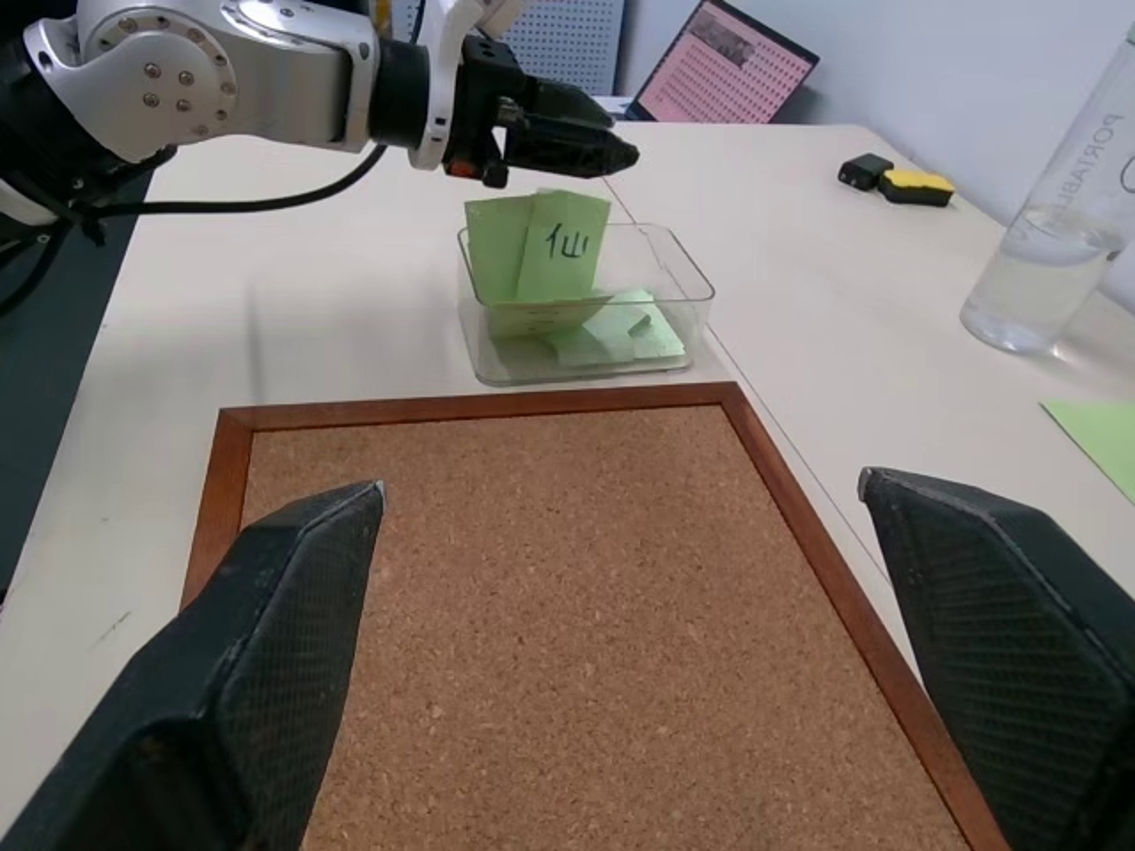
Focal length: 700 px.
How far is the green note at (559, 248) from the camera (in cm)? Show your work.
True span ≈ 4.9 cm
Edge pixels: (525, 243), (599, 255)
Span in the image = sqrt((599 - 525)^2 + (255 - 243)^2) = 75 px
Depth = focal length * true span / span in the image = 700 * 4.9 / 75 = 45.7 cm
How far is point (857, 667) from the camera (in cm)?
29.2
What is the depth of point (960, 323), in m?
0.554
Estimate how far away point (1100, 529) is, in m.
0.397
